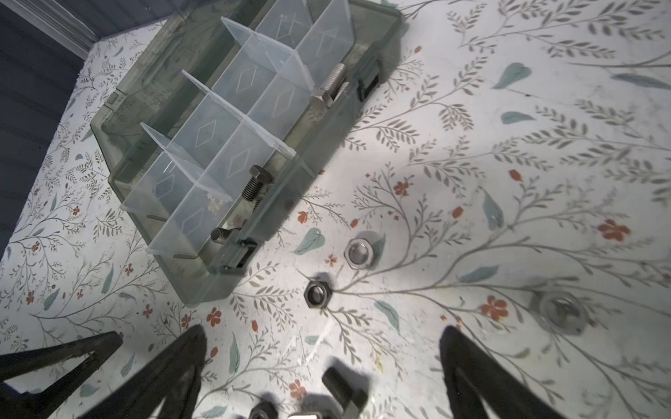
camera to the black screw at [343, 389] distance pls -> Its depth is about 17.1 cm.
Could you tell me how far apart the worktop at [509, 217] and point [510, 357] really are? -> It's about 9.0 cm.
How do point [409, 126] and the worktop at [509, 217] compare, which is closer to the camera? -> The worktop at [509, 217] sits closer.
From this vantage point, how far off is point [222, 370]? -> That's 21.9 cm.
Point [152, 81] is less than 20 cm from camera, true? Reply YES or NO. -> NO.
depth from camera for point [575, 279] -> I'd say 15.7 cm.
